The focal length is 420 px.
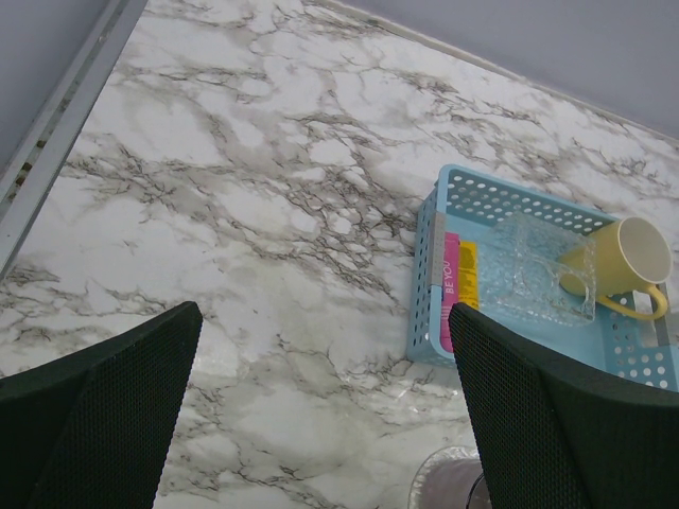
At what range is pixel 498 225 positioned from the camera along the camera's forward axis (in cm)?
47.9

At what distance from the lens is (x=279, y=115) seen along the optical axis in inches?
20.10

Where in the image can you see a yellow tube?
(468,274)

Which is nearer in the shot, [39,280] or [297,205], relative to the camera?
[39,280]

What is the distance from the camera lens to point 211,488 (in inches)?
13.81

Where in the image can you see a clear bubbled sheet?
[535,270]

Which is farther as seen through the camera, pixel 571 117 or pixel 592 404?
pixel 571 117

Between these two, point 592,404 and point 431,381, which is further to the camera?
point 431,381

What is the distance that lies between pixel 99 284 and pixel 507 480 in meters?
0.390

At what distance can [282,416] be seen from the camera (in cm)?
38.8

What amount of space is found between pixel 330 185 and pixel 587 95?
517 mm

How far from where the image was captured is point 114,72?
0.466 m

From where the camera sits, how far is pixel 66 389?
3.11 inches

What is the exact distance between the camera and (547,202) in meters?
0.479

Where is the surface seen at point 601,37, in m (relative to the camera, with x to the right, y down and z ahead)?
(0.386, -0.333, 0.615)

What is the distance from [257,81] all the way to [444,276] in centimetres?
33.3

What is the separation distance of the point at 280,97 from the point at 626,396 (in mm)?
522

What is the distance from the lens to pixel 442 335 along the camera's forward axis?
0.425 m

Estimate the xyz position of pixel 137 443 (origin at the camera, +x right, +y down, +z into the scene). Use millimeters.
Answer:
(-53, 47, 106)
